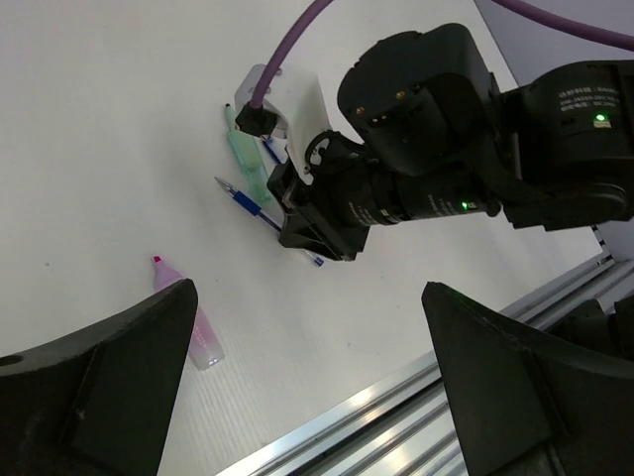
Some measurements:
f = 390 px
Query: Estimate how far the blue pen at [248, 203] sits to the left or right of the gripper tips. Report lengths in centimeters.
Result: left 6.9
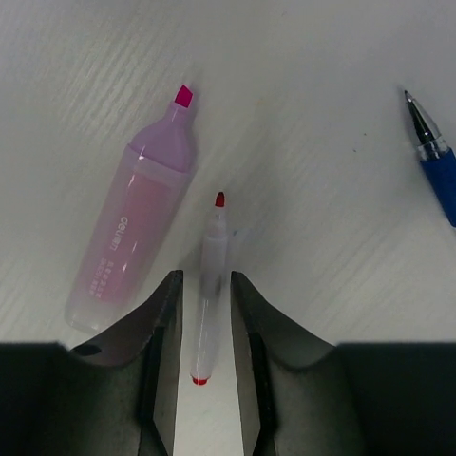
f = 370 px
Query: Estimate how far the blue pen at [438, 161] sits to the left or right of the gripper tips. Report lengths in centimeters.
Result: right 8.0
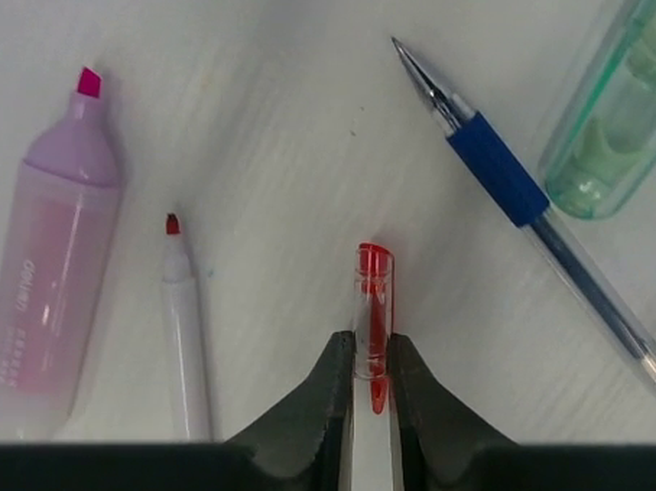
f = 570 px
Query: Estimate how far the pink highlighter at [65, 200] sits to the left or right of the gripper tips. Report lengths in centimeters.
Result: left 7.5
